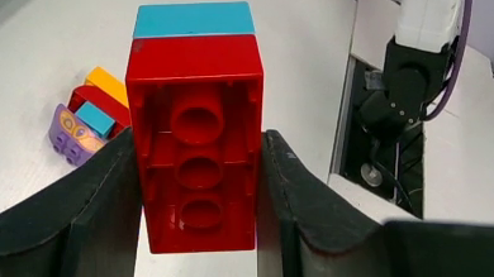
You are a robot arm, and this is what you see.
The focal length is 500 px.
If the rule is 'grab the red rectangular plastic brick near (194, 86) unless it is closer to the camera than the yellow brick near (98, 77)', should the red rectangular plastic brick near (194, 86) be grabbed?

No.

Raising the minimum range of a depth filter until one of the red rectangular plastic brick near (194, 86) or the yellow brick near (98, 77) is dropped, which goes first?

The red rectangular plastic brick.

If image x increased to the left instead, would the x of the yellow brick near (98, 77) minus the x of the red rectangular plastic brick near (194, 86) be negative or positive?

Positive.

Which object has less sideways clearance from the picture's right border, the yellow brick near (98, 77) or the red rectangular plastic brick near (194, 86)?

The red rectangular plastic brick.

